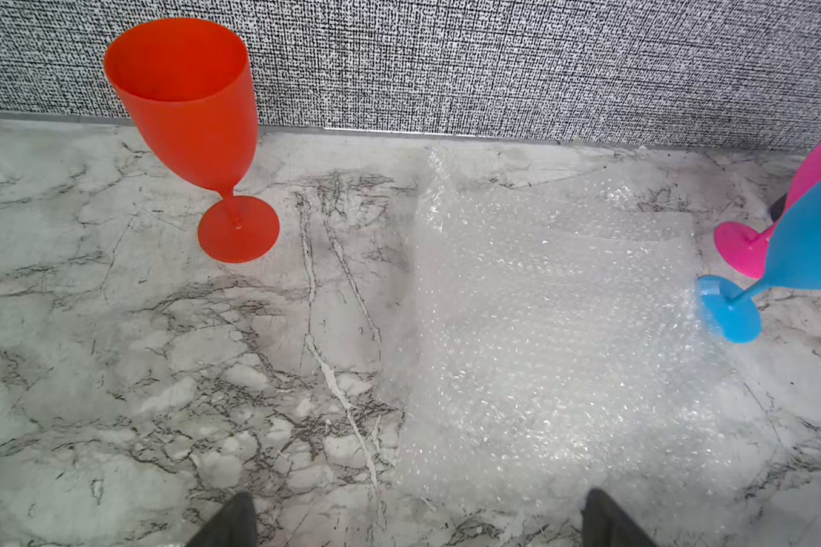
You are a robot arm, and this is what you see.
Which is the far one, the orange plastic goblet near (177, 69) or the bubble wrap sheet near (561, 372)? The bubble wrap sheet.
Is the bubble wrap sheet near (561, 372)'s width bigger than 10 cm? Yes.
The orange plastic goblet near (177, 69) is how far from the bubble wrap sheet near (561, 372)? Roughly is fine. 38 cm.
